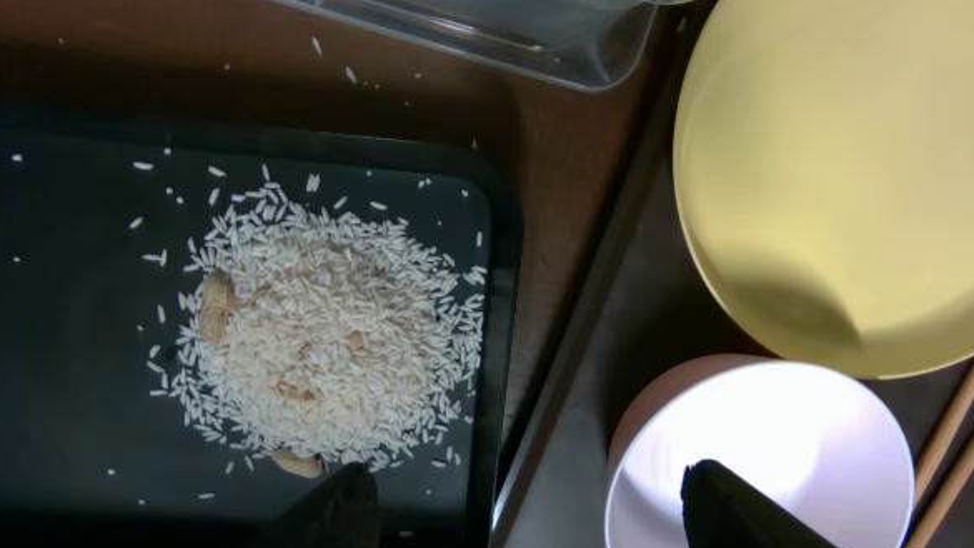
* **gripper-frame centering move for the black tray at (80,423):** Left by 7.3 inches and down by 2.8 inches.
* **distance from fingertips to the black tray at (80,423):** 8.9 inches.
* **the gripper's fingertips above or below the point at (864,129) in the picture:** Below.
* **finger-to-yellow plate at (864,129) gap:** 8.5 inches.
